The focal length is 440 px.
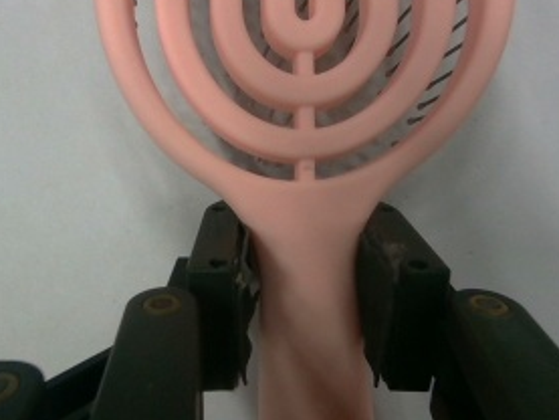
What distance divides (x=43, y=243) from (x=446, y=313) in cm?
9.1

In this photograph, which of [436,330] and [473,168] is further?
[473,168]

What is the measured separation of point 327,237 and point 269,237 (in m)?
0.010

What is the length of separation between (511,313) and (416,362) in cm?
1.6

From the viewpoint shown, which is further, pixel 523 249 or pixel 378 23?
pixel 523 249

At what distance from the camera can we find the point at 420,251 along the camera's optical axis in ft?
0.237

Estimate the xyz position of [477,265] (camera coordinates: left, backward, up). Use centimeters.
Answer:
(-4.9, -11.2, -1.4)

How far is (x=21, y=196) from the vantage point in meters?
0.103

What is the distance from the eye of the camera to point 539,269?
113 millimetres

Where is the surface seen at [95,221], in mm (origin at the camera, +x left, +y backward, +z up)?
(45, -105, -3)

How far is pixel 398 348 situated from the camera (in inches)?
2.74

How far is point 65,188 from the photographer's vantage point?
0.342 feet

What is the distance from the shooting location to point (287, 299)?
76 mm

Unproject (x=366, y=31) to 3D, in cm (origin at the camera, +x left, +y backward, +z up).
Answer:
(-1.4, -7.0, 2.8)

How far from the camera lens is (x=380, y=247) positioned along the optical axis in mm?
74

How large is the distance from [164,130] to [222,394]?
0.067m

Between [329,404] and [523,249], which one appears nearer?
[329,404]

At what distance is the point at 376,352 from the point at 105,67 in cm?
8.8

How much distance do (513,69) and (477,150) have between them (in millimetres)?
22

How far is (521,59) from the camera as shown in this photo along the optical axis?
0.370ft

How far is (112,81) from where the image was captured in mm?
105
